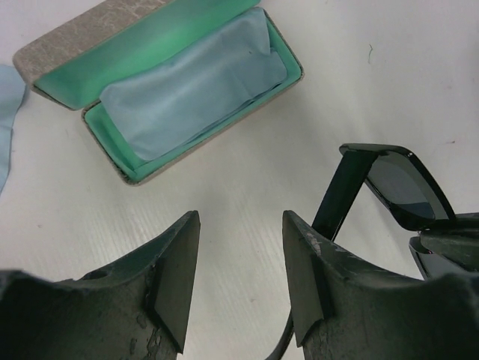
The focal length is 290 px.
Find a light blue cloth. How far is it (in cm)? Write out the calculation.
Location: (167, 105)
Opposite edges: (118, 130), (270, 49)
Apparent span = sqrt((270 - 118)^2 + (130 - 49)^2) = 172 px
Real span: about 13.2 cm
Distance from the camera = focal length * real span / apparent span = 290 * 13.2 / 172 = 22.3 cm
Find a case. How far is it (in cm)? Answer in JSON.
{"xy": [122, 37], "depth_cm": 15.3}
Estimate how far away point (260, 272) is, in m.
0.237
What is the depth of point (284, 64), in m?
0.235
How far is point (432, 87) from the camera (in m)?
0.264
